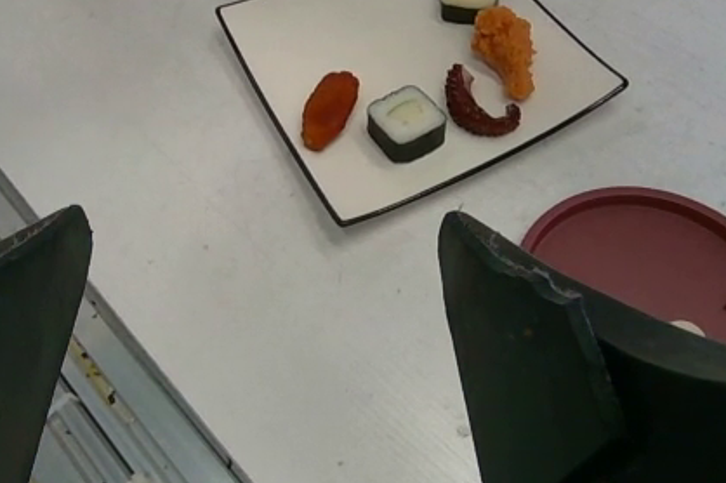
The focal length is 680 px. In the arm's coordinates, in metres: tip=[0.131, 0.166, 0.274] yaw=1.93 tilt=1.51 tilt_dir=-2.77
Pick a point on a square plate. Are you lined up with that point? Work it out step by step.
Square plate: pixel (362, 18)
Spot straight below the gripper: (345, 465)
Error right in the picture ~ 0.026 m
Error up in the picture ~ 0.311 m
Picture right, in the arm's axes = (cos(yaw), sin(yaw)) = (cos(1.93), sin(1.93)) = (-0.352, 0.936)
Picture up, in the arm's axes = (-sin(yaw), cos(yaw)) = (-0.936, -0.352)
Move = error right * picture right + error up * picture up = 0.026 * (-0.352, 0.936) + 0.311 * (-0.936, -0.352) = (-0.300, -0.085) m
Goal = tip + move = (0.131, 0.166) + (-0.300, -0.085) = (-0.169, 0.081) m
Length of the move = sqrt((-0.300)**2 + (-0.085)**2) = 0.312 m
Lined up (within 0.02 m)? 0.312 >= 0.02, so no
